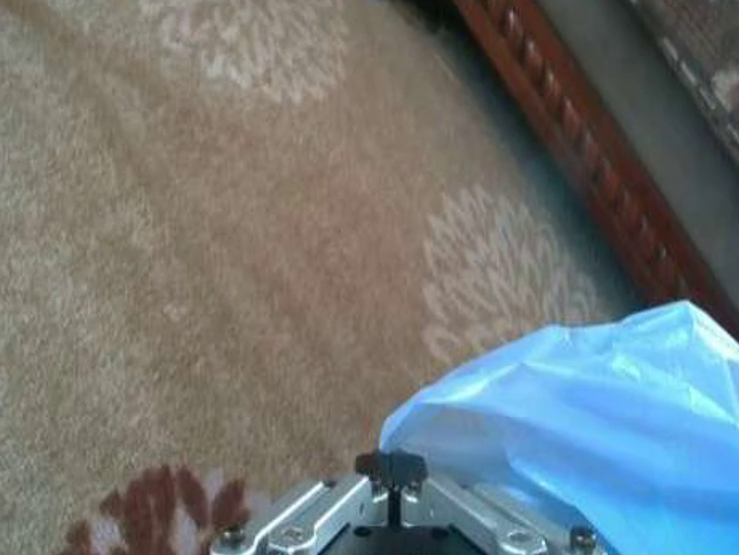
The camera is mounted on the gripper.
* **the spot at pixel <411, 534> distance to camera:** 0.137 meters
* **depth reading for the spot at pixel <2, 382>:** 0.308 meters
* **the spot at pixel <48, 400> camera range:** 0.319 meters
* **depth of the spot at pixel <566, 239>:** 0.857 meters
